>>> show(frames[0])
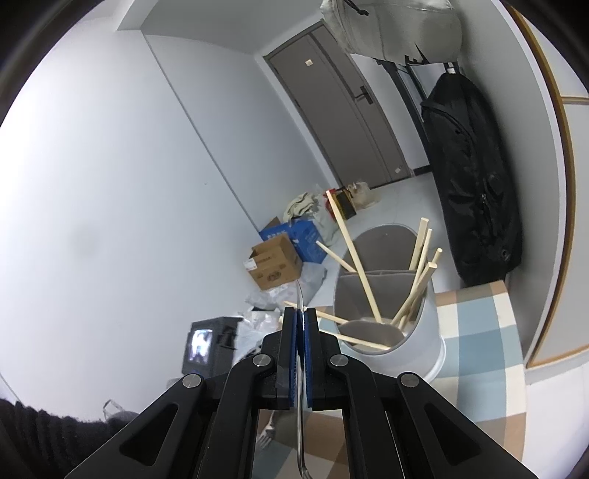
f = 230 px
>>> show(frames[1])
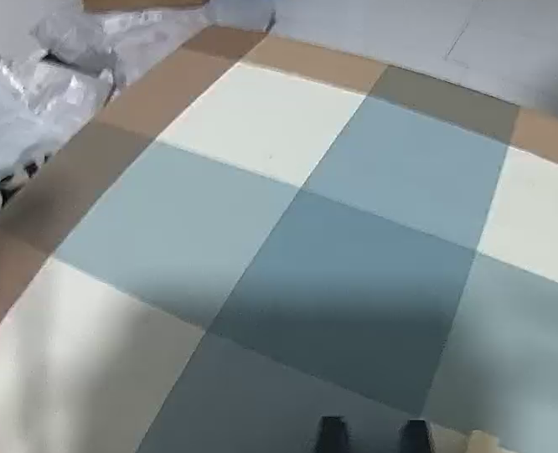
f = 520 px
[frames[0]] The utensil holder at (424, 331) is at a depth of 18.0 cm.
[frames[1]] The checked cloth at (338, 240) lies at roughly 16.4 cm from the camera.
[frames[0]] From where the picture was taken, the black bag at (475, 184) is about 28.4 cm away.
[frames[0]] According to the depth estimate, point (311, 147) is 239.5 cm from the camera.
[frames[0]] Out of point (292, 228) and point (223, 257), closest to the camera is point (223, 257).
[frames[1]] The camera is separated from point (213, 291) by 15.2 cm.
